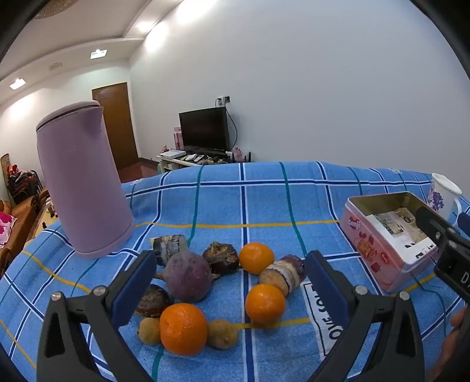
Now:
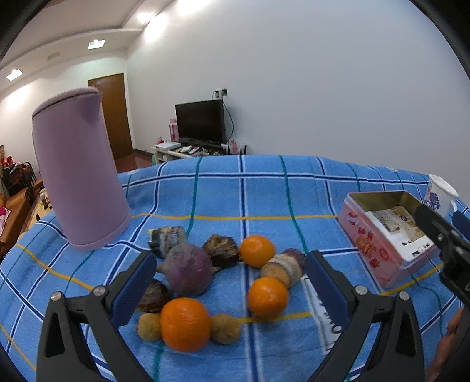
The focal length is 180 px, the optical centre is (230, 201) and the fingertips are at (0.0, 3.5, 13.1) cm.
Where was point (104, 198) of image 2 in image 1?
[108, 207]
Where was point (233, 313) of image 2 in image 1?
[232, 319]
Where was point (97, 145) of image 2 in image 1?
[100, 156]
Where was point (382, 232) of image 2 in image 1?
[383, 236]
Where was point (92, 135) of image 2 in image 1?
[95, 147]
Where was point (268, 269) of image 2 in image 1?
[266, 276]
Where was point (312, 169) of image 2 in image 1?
[313, 174]
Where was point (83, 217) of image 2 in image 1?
[88, 225]
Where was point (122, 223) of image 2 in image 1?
[126, 231]
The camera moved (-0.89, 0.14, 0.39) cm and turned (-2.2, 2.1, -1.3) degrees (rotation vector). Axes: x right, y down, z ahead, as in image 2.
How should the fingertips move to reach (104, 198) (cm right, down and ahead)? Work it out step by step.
In image 1: (108, 207)
Lens distortion: too large to triangulate
Depth ≈ 21.5 cm
Right of the camera ≈ -18.2 cm
Down from the camera ≈ -0.4 cm
Offset = (right, down, depth) − fingertips = (-18.2, -0.4, 21.5) − (0.0, 3.5, 13.1) = (-18.2, -3.9, 8.4) cm
Between the fingers? no
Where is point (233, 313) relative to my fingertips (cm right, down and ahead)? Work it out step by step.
In image 1: (232, 319)
Lens distortion: too large to triangulate
Depth ≈ 14.4 cm
Right of the camera ≈ 0.3 cm
Down from the camera ≈ 10.4 cm
Offset = (right, down, depth) − fingertips = (0.3, 10.4, 14.4) − (0.0, 3.5, 13.1) = (0.3, 6.9, 1.3) cm
Between the fingers? no
